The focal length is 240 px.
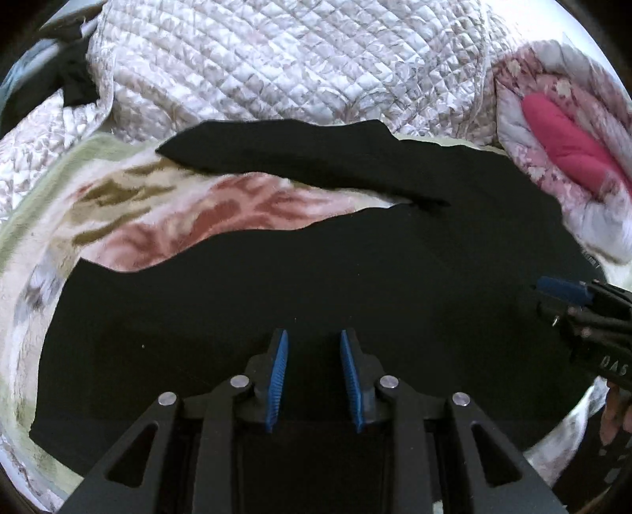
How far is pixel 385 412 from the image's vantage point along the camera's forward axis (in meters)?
0.067

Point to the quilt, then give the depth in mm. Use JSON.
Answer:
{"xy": [277, 63], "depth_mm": 298}

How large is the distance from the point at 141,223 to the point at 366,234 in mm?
206

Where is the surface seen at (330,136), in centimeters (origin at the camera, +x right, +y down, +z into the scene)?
(2.3, -17.0, 27.1)

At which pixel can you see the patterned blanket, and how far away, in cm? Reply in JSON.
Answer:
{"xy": [190, 210], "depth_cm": 20.8}

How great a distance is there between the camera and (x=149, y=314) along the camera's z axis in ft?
0.399

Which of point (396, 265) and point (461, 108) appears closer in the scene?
point (396, 265)

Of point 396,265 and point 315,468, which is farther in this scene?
point 396,265

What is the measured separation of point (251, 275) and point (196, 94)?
38.5 centimetres

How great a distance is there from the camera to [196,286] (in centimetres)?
13.8

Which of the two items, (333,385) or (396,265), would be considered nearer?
(333,385)

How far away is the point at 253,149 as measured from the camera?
0.830 feet

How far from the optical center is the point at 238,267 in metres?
0.150

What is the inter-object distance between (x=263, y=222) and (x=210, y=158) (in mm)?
139

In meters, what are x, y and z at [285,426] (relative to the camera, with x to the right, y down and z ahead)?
(-0.012, 0.071, 0.095)

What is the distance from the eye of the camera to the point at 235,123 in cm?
28.2

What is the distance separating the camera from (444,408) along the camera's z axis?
0.064 m

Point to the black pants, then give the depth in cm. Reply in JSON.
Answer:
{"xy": [316, 285], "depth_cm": 14.4}

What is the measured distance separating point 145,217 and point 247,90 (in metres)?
0.287

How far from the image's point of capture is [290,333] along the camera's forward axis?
125 mm
